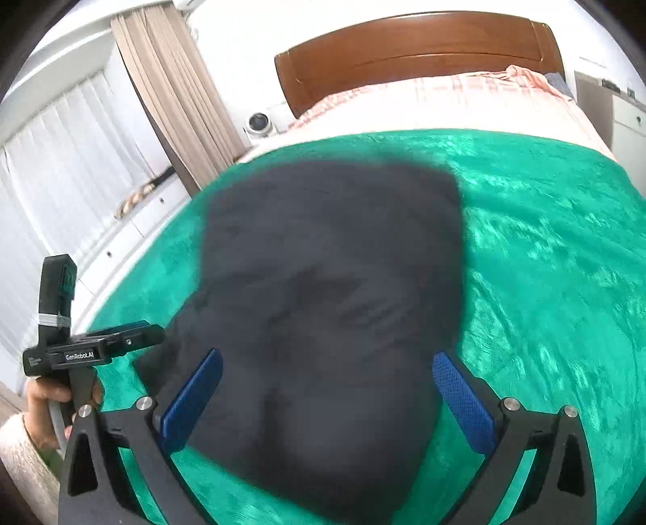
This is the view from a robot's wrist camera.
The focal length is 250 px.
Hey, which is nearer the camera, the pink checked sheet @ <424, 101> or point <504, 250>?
point <504, 250>
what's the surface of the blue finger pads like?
They have a fine, dotted-looking texture.
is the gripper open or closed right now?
open, nothing between the fingers
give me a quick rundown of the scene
It's a bedroom seen over a gripper, with a bed covered by a shiny green spread and a big dark cloth item lying on top. Behind it there's a wooden headboard, with a window, curtains and white drawers off to the left. Someone's hand is holding another black device at the left edge.
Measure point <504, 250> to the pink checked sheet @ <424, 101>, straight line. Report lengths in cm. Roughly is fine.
100
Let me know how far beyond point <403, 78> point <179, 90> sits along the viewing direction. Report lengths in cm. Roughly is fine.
31
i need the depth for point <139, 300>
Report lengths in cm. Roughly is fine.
53
